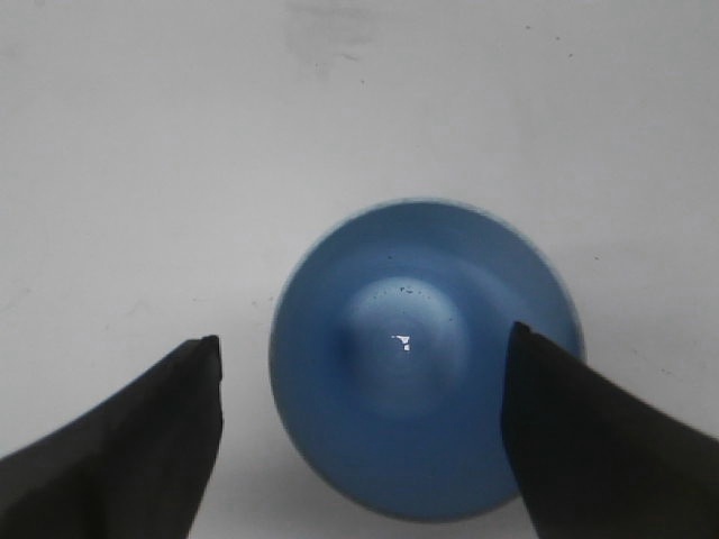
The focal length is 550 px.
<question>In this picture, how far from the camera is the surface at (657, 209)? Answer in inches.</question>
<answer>8.8 in</answer>
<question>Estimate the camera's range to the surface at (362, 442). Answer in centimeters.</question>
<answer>16.7 cm</answer>
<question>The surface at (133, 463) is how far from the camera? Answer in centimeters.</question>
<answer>8.0 cm</answer>
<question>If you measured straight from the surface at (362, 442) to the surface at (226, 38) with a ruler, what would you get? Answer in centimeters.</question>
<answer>17.1 cm</answer>
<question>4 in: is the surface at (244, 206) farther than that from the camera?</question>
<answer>yes</answer>
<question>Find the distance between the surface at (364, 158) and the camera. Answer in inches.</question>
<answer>8.9 in</answer>
